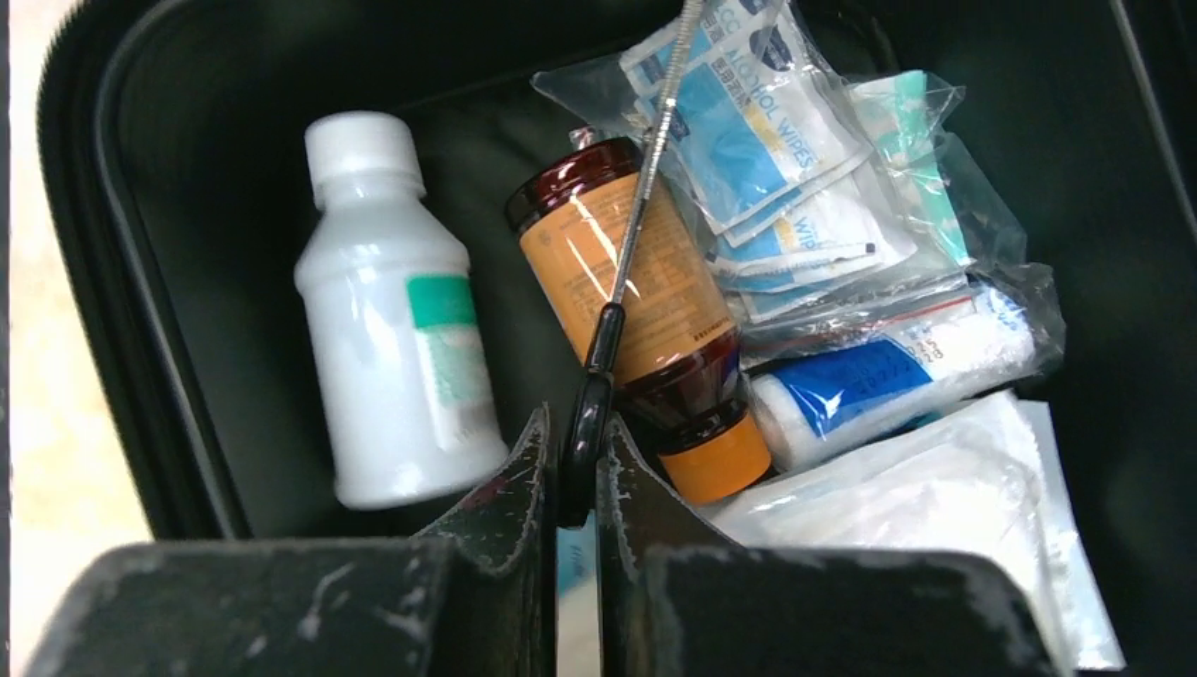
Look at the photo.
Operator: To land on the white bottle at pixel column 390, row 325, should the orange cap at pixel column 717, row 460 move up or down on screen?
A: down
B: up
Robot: B
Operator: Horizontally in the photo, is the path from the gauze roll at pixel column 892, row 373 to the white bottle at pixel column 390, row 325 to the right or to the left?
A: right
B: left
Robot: B
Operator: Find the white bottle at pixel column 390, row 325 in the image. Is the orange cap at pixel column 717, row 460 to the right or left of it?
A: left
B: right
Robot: B
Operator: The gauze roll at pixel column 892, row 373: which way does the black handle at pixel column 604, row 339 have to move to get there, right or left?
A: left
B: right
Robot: B
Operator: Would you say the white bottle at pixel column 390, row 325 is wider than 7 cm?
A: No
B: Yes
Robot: A
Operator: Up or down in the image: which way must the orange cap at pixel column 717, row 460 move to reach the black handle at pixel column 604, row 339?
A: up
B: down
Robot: A
